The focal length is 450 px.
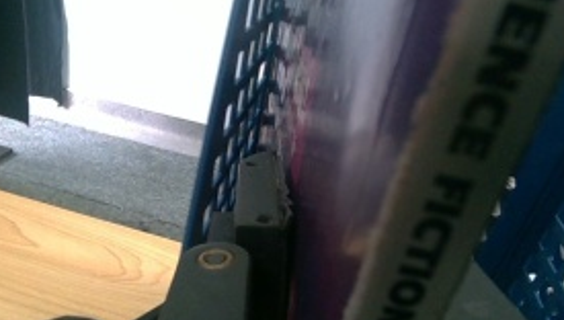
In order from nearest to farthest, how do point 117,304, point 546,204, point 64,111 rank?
point 546,204, point 117,304, point 64,111

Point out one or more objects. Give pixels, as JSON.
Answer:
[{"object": "book", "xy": [400, 171]}]

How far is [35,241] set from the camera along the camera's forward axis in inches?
12.78

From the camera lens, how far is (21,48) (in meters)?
1.29

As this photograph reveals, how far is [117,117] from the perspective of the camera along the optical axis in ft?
5.96

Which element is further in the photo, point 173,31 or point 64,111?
point 64,111

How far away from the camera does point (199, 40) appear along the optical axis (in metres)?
1.64

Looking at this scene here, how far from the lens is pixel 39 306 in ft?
0.91

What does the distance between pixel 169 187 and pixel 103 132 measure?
0.44 m

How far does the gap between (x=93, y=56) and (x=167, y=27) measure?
0.34 m

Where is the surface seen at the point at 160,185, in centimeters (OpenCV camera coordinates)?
(-41.4, 8.7, 150.2)

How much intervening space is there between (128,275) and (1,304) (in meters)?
0.08

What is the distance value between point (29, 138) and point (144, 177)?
0.47 metres

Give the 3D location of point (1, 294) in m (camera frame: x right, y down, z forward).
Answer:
(-0.183, 0.087, 0.279)

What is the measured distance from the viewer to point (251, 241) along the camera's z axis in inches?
3.18

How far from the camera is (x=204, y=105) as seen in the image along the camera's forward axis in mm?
1769

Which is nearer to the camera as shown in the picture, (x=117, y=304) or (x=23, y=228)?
(x=117, y=304)

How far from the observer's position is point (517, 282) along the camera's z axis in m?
0.26
